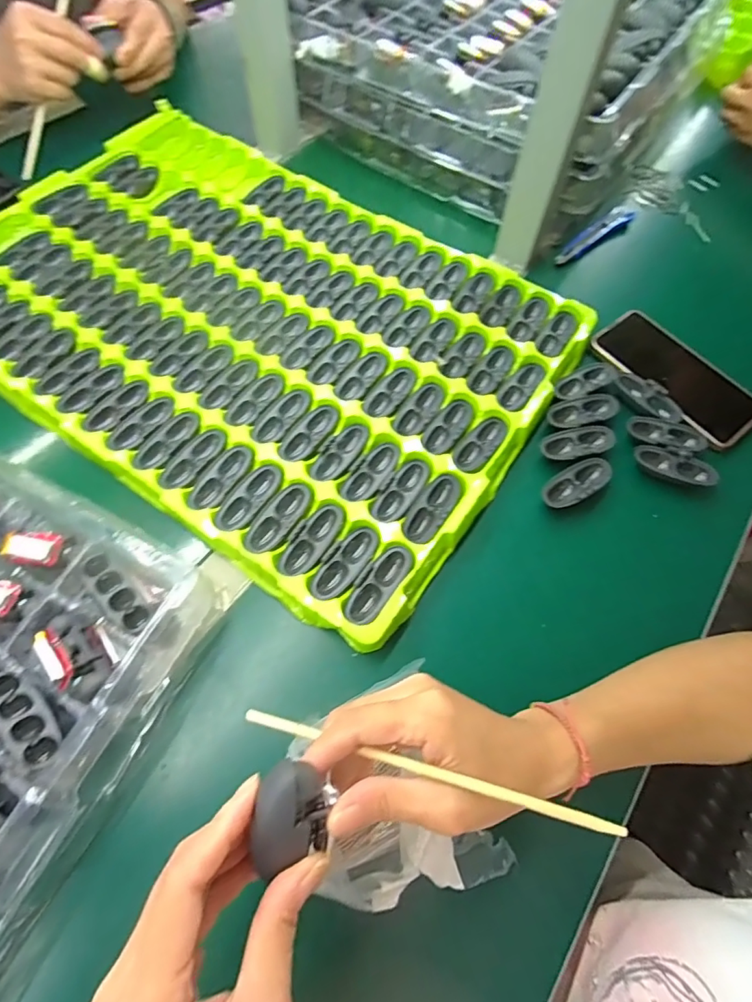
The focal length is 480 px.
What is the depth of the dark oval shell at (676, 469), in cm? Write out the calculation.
Edges: (634, 457), (718, 478)
Real span across the view: about 7.6 cm
Apparent span = sqrt((718 - 634)^2 + (478 - 457)^2) = 87 px
Distance = focal length * real span / apparent span = 480 * 7.6 / 87 = 41.9 cm
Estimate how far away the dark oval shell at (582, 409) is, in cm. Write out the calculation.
Edges: (546, 416), (619, 406)
Real span across the view: about 6.7 cm
Apparent span = sqrt((619 - 546)^2 + (416 - 406)^2) = 74 px
Distance = focal length * real span / apparent span = 480 * 6.7 / 74 = 43.5 cm
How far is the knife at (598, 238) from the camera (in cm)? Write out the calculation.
Edges: (556, 266), (633, 210)
Real span across the view: about 11.1 cm
Apparent span = sqrt((633 - 556)^2 + (266 - 210)^2) = 95 px
Distance = focal length * real span / apparent span = 480 * 11.1 / 95 = 56.1 cm
